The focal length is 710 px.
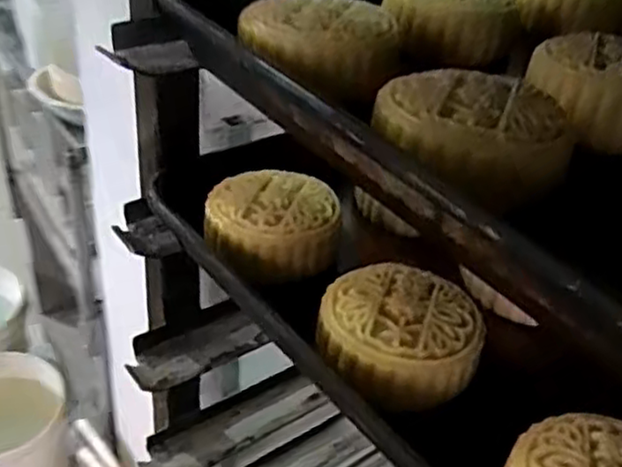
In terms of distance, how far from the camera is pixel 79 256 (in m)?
1.289

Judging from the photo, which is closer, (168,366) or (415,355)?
(415,355)

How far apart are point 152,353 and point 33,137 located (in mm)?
1072

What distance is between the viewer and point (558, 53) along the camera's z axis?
29.2 cm

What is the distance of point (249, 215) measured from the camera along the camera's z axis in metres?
0.334

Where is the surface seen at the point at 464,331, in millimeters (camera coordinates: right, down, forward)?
(62, 39, 285)

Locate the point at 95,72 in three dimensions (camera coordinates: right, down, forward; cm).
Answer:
(-29.3, -21.8, 96.3)

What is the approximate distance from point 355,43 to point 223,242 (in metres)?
0.115

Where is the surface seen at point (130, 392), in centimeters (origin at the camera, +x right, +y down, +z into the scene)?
(-30.8, 27.1, 121.1)

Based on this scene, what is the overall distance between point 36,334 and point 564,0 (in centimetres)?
162.2

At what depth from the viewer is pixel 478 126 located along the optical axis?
0.218 metres

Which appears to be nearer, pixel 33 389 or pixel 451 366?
pixel 451 366

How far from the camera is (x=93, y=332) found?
122.4 cm

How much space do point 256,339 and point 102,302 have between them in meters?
0.835

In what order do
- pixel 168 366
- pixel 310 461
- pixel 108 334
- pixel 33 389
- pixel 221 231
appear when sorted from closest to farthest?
pixel 221 231 → pixel 168 366 → pixel 310 461 → pixel 108 334 → pixel 33 389

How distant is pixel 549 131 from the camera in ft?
0.736

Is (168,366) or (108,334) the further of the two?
(108,334)

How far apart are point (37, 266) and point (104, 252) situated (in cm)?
65.7

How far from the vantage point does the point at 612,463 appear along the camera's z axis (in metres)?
0.238

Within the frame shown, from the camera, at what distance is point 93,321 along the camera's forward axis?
122.8 cm

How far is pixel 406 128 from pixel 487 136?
0.026 metres

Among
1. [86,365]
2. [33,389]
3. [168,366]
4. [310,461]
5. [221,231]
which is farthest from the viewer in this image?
[86,365]

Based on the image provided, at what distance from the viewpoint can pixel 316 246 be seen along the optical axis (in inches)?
13.24
